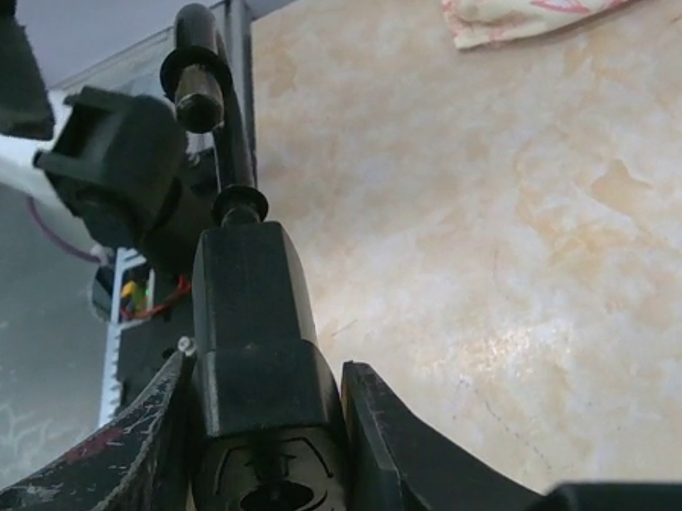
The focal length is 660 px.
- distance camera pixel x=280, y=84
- 58.9 cm
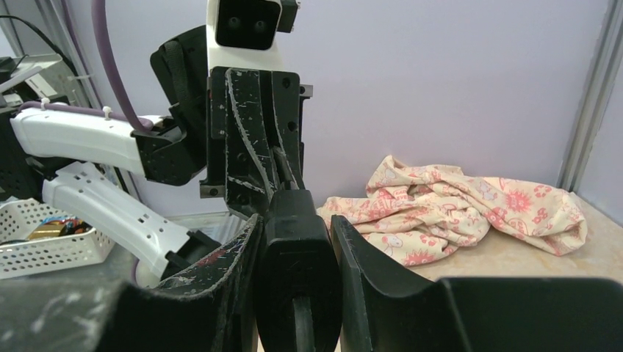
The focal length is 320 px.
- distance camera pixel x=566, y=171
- 72.4 cm
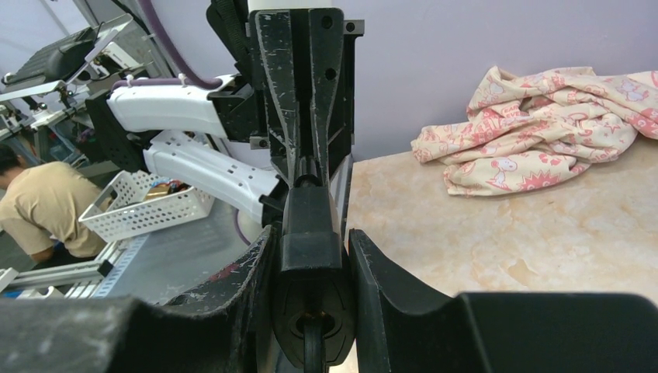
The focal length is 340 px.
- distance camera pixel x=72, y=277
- 70.3 cm
